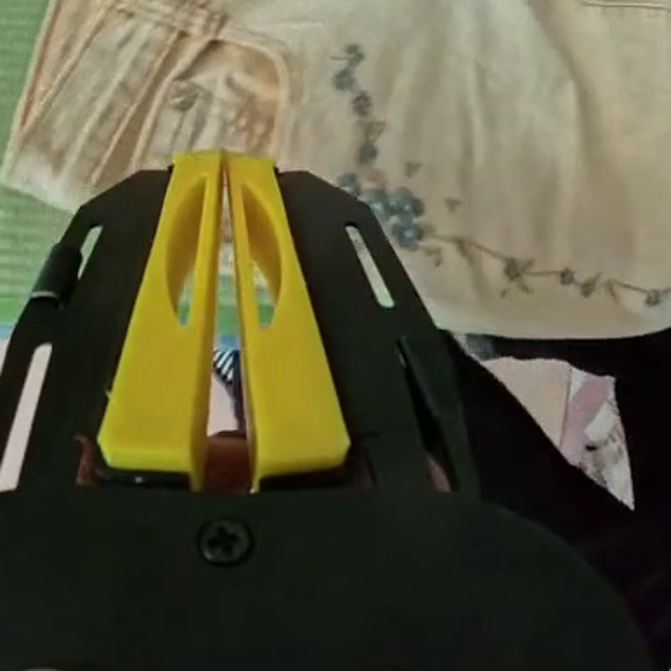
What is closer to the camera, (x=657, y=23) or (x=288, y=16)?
(x=288, y=16)

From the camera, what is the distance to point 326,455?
72mm

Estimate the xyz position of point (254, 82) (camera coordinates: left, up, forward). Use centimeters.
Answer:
(4.4, 14.3, 25.1)

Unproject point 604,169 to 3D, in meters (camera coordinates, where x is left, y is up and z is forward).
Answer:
(-0.223, 0.117, 0.358)

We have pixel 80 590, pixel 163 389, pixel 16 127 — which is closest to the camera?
pixel 80 590

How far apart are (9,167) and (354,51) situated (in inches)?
8.56

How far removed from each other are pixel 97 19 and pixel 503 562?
0.301 m

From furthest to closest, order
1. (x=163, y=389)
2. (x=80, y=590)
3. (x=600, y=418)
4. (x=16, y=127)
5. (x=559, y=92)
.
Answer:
(x=600, y=418) > (x=559, y=92) > (x=16, y=127) > (x=163, y=389) > (x=80, y=590)

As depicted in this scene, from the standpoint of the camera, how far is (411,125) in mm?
279

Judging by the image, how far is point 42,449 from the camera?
2.45 inches

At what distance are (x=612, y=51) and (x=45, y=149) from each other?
456mm

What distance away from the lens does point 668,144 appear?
39.3 cm

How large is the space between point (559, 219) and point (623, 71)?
0.170m

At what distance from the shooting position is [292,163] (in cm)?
25.6

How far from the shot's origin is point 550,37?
32.6cm

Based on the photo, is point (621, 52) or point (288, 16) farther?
point (621, 52)

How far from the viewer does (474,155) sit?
302 mm

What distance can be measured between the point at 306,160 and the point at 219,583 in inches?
9.44

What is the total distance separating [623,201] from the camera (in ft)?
1.215

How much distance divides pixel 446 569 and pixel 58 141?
0.262 m

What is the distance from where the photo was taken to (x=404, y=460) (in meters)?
0.073

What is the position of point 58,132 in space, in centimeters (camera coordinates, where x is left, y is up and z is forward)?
(14.9, 10.4, 21.9)

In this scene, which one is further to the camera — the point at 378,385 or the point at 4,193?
the point at 4,193
